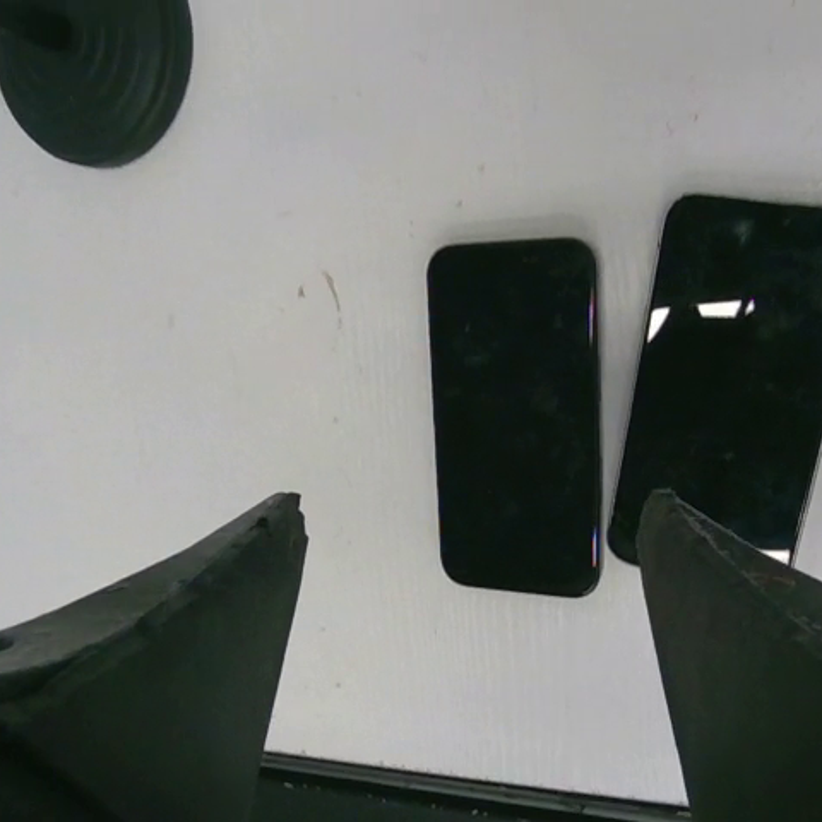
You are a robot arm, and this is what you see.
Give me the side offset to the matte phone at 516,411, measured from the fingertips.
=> 0.6 in to the right
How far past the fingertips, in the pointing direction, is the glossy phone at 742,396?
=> approximately 3.9 in
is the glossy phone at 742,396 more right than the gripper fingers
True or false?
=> true
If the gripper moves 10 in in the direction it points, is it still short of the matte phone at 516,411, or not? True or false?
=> false
